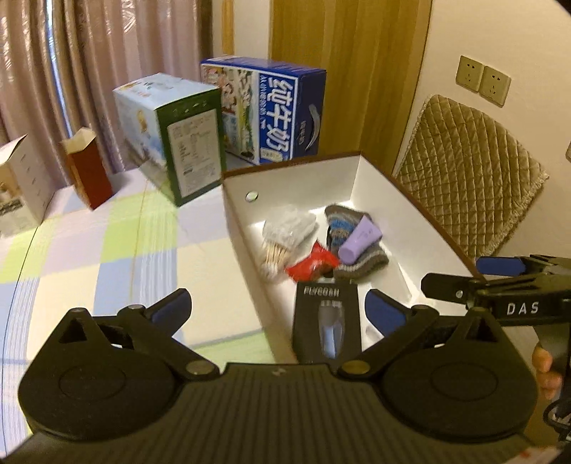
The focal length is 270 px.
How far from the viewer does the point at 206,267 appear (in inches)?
15.32

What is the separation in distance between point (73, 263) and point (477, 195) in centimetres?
90.2

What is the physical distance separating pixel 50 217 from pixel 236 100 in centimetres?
49.8

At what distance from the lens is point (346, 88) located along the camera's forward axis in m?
0.618

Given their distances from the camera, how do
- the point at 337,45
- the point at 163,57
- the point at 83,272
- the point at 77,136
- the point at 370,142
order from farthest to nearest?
the point at 163,57
the point at 370,142
the point at 337,45
the point at 77,136
the point at 83,272

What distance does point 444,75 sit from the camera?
1.881 feet

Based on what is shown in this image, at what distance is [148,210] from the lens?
470mm

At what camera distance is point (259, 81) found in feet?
1.433

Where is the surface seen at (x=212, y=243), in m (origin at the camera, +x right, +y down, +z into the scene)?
(-0.109, 0.027, 0.422)

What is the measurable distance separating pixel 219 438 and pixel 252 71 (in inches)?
20.22

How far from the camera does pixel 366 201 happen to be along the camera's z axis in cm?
45.4

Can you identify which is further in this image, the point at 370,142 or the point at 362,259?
the point at 370,142

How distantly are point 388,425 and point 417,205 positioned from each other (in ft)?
1.162

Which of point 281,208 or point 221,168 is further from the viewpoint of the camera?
point 221,168

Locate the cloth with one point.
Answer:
(107, 257)

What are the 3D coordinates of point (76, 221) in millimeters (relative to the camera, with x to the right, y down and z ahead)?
(-422, -12, 437)

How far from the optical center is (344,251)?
358 mm

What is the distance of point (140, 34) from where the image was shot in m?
0.848
